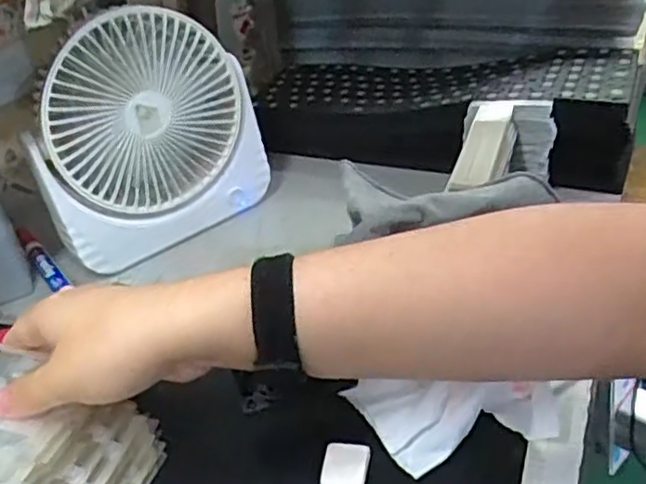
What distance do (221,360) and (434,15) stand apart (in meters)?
0.557

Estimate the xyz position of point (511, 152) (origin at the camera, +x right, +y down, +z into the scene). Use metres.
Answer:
(0.163, -0.077, 0.590)

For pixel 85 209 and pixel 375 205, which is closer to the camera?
pixel 375 205

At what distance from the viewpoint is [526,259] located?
32.3 centimetres

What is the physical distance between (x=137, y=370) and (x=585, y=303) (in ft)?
0.730

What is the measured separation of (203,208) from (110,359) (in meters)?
0.296

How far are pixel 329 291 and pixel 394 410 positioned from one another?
123 millimetres

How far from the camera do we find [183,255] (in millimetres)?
616

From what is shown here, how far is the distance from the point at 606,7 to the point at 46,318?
0.634 meters

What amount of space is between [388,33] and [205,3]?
0.345m

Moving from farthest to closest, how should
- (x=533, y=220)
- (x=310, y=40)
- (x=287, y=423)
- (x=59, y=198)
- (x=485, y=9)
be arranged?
(x=310, y=40)
(x=485, y=9)
(x=59, y=198)
(x=287, y=423)
(x=533, y=220)

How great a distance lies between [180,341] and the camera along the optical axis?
34.0 cm

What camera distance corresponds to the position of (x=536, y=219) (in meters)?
0.333

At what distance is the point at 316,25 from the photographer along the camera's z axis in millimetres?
853

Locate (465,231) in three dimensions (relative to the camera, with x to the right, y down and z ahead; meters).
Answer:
(0.071, -0.005, 0.339)

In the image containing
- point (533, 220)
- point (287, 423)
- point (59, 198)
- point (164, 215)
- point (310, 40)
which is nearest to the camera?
point (533, 220)

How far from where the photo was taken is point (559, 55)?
0.707m

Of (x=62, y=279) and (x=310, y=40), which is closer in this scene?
(x=62, y=279)

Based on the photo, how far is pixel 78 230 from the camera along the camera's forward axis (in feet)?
1.849

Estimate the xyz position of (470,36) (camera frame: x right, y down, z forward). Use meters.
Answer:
(0.166, -0.231, 0.766)

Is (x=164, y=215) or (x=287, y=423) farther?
(x=164, y=215)

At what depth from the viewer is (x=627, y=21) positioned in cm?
72.6

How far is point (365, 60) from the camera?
2.587 feet
